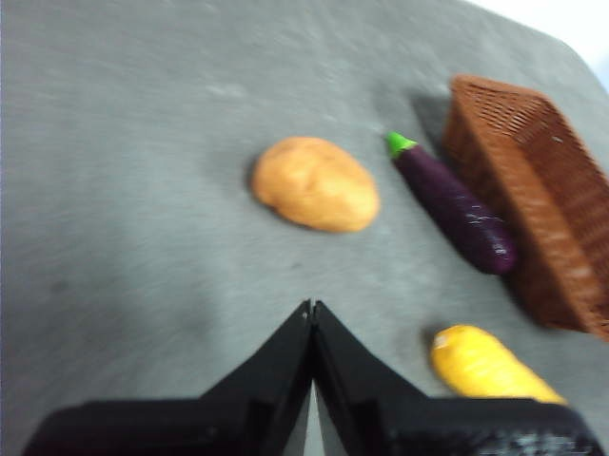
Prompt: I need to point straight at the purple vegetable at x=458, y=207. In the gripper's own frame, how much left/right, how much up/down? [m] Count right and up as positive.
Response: 0.128, -0.044

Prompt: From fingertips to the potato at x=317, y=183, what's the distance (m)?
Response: 0.164

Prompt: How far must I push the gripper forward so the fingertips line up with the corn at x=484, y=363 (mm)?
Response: 130

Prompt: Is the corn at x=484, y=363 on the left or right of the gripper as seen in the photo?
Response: right

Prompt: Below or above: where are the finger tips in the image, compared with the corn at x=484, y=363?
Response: above

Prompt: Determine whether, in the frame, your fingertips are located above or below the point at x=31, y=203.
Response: below

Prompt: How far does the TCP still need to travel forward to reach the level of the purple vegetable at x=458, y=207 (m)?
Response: 0.247

